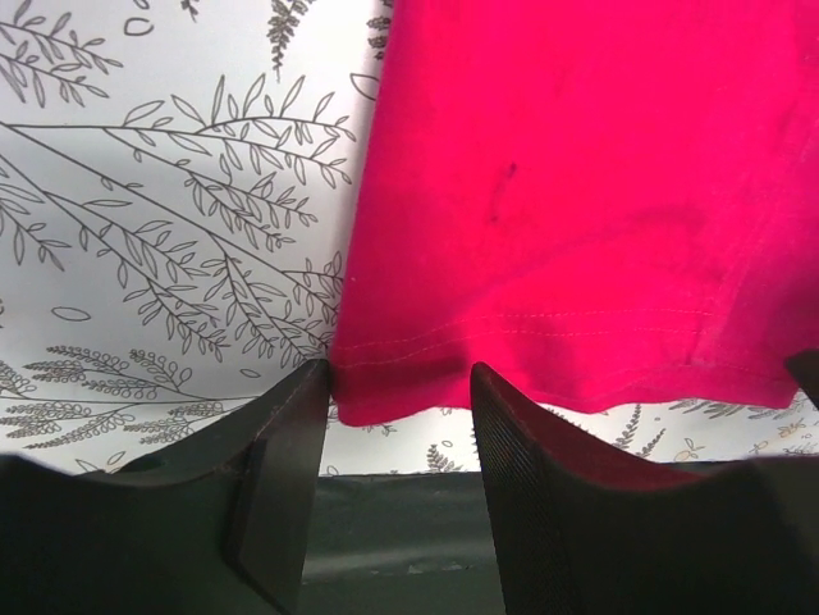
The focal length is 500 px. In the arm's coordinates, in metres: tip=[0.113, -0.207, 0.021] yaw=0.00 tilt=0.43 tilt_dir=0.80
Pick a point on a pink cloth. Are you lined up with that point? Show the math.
Pink cloth: at (586, 218)
Spot straight below the gripper: (393, 370)
Error right in the image ≈ 0.055 m
Error up in the image ≈ 0.043 m
Image right, in the arm's axes = (cos(yaw), sin(yaw)) = (cos(0.00), sin(0.00)) = (1.000, 0.000)
Image up, in the arm's axes = (-sin(yaw), cos(yaw)) = (0.000, 1.000)
Move = error right × image right + error up × image up = 0.055 × (1.000, 0.000) + 0.043 × (0.000, 1.000) = (0.055, 0.043) m
Target = tip + move = (0.113, -0.207) + (0.055, 0.043) = (0.168, -0.164) m
Distance to move = √(0.055² + 0.043²) = 0.070 m
Lined up (within 0.02 m)? 0.070 ≥ 0.02, so no
